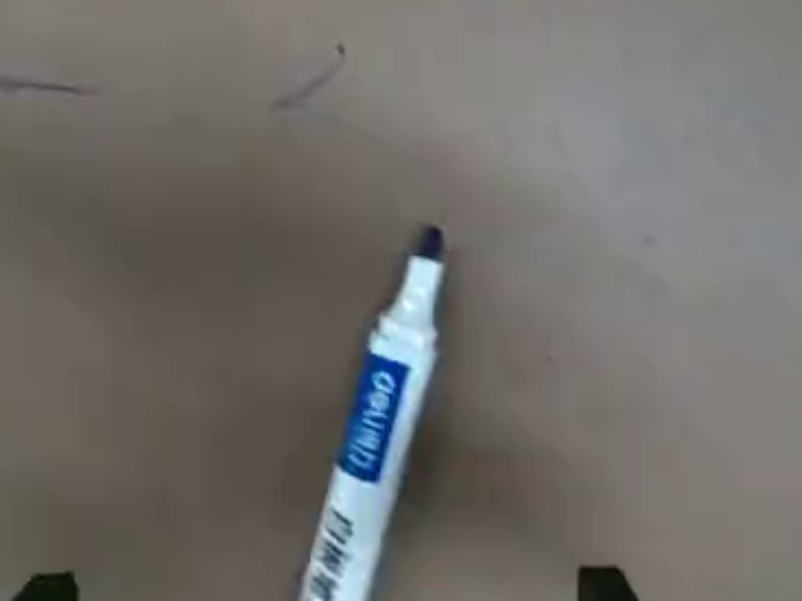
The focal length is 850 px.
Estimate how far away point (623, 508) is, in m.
0.197
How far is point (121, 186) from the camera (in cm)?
20.1
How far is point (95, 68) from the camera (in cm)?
19.8
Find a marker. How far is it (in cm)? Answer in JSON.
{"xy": [403, 350], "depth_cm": 18.8}
